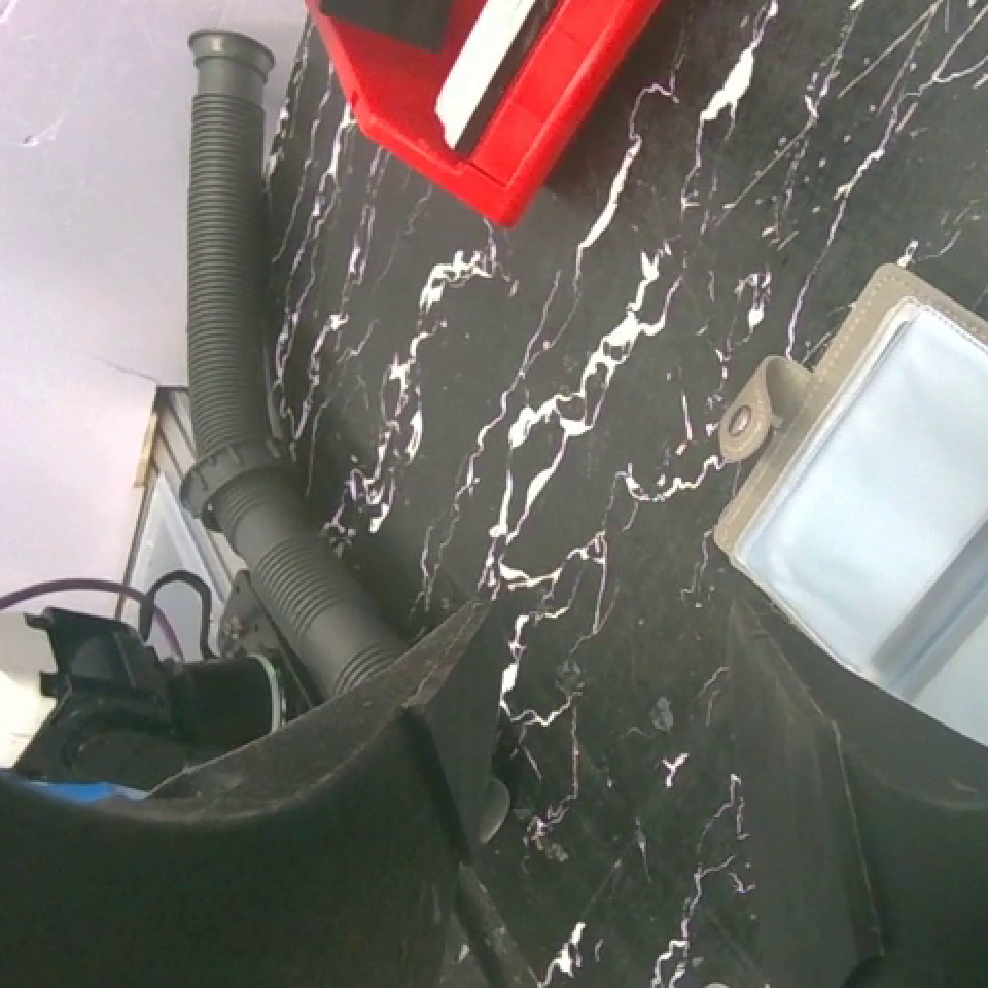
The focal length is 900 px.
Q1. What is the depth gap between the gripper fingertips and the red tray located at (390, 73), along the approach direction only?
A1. 292mm

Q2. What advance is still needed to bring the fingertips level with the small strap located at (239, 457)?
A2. 273mm

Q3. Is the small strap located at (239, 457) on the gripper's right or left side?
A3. left

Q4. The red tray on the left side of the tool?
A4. yep

